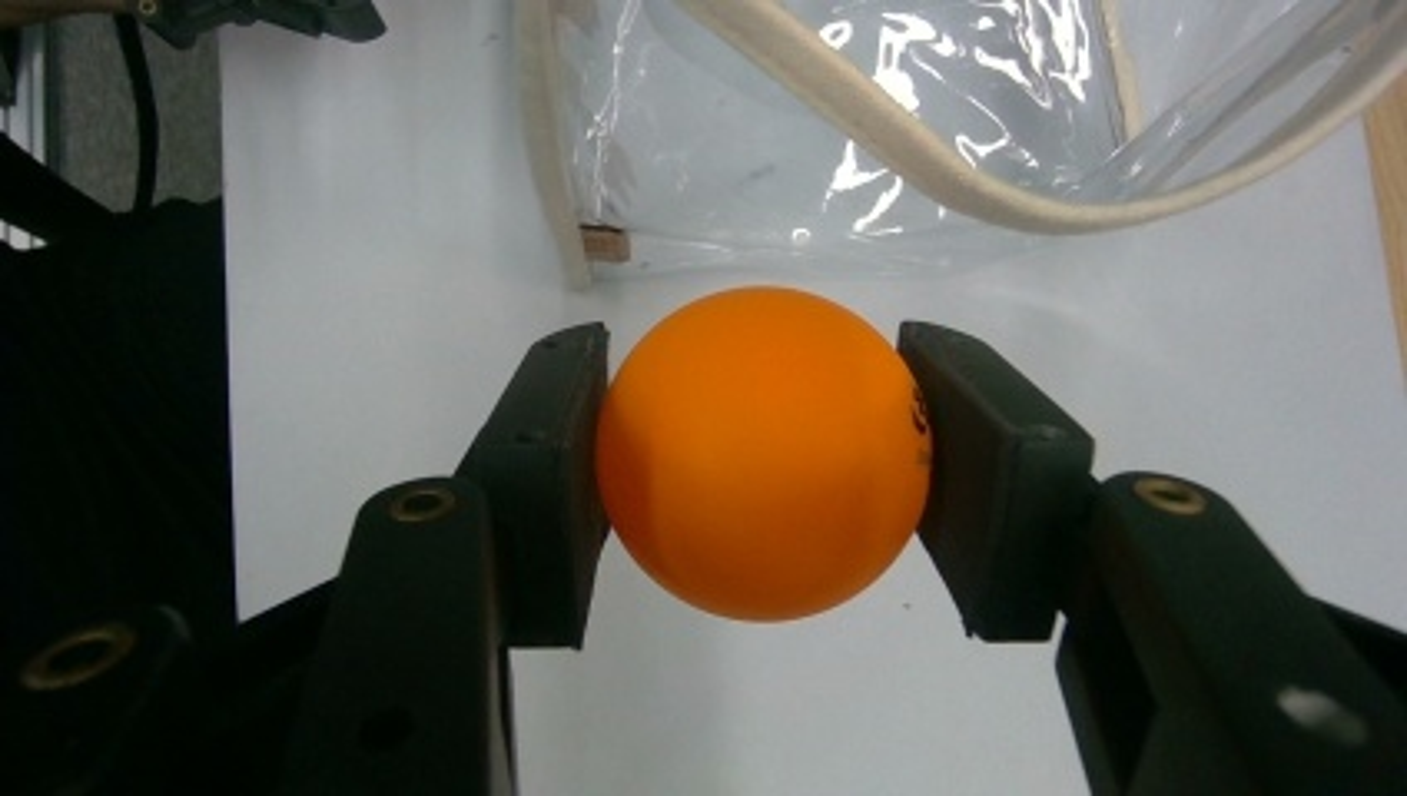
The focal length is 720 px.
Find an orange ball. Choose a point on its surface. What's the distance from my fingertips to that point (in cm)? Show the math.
Where the fingertips would meet: at (759, 439), depth ≈ 11.2 cm
Orange ball: at (764, 452), depth ≈ 8.5 cm
Forward = object depth - fingertip depth = 8.5 - 11.2 = -2.7 cm
Right of the fingertips ≈ -0.1 cm
Down from the fingertips ≈ 0.0 cm
Distance = sqrt(forward^2 + right^2 + down^2) = sqrt((-2.7)^2 + (-0.1)^2 + 0.0^2) = 2.7 cm
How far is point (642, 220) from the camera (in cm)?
31.6
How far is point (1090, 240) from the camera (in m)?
0.299
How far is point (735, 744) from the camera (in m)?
0.298
